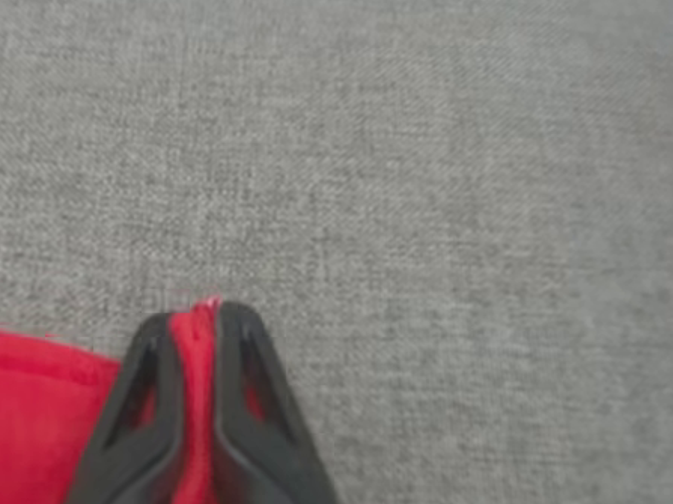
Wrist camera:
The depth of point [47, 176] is 0.106 m.
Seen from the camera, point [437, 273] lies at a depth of 0.112 m.
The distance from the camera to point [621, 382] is 0.110 m.
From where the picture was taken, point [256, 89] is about 0.122 m away.
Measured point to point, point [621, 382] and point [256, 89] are 0.069 m apart.
